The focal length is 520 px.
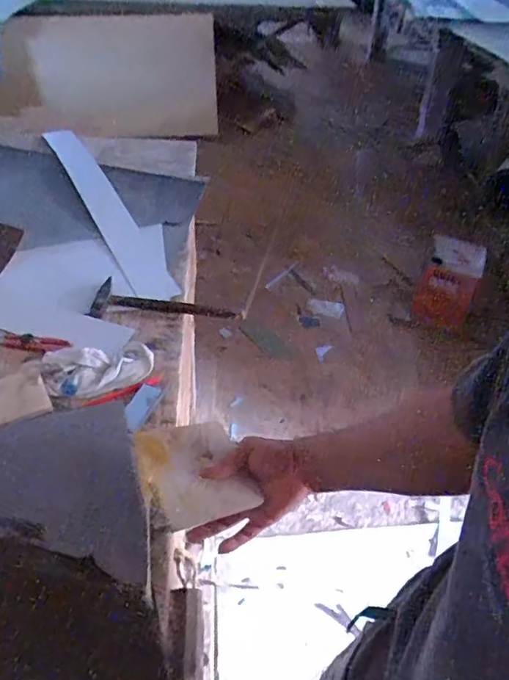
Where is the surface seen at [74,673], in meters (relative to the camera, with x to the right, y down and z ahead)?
(-0.200, 0.369, 0.574)

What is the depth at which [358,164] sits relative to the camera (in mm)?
587

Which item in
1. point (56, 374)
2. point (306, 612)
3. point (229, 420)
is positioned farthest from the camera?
point (229, 420)

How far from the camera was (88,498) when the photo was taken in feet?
2.320

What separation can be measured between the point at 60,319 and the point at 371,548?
3.321 ft

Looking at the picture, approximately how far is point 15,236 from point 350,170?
75.0cm

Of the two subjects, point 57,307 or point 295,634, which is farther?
point 295,634

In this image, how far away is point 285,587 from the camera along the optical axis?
135.5 cm

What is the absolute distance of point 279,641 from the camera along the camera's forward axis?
4.184 ft

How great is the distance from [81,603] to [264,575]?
2.756 ft

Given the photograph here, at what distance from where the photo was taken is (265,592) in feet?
4.415

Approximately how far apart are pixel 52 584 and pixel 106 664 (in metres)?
0.113

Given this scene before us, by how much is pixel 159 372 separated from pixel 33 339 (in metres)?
0.222

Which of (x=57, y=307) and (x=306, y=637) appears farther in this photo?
(x=306, y=637)

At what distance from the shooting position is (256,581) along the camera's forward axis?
1362 millimetres

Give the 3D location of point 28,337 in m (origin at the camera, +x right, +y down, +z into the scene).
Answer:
(-0.384, -0.004, 0.879)

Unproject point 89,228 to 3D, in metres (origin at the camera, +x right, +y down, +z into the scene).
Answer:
(-0.390, -0.265, 1.224)

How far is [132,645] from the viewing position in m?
0.610

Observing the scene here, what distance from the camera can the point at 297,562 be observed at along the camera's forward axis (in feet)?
4.556

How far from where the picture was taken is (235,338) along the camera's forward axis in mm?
1934

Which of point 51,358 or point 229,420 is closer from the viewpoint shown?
point 51,358

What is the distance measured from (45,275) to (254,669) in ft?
3.338

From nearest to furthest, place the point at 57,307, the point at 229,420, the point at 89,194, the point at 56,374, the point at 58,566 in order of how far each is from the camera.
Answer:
the point at 58,566
the point at 56,374
the point at 57,307
the point at 89,194
the point at 229,420
